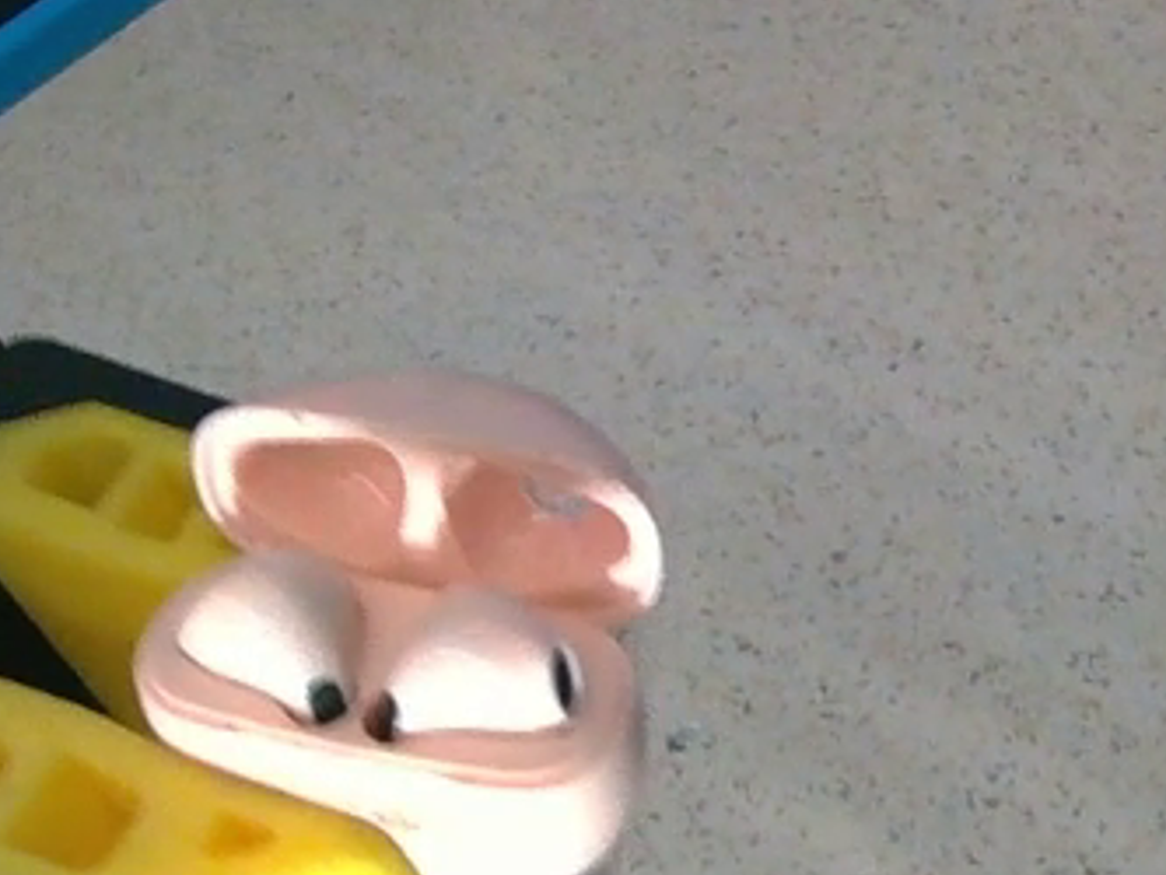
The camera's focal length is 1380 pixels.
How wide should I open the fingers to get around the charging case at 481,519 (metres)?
0.041 metres

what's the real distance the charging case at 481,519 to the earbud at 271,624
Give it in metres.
0.022 metres

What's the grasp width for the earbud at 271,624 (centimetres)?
1.5 centimetres

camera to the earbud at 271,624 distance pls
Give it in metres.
0.124 metres

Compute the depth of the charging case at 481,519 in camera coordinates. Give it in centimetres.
13.4 centimetres

